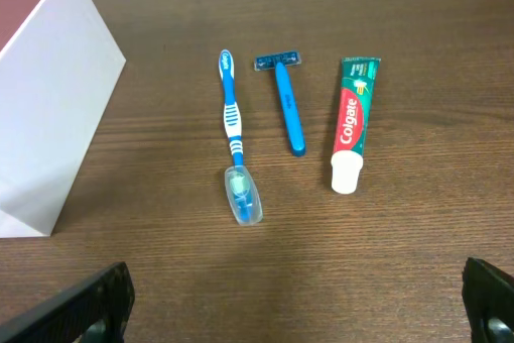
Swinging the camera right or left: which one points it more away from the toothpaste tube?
left
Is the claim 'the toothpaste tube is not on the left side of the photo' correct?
yes
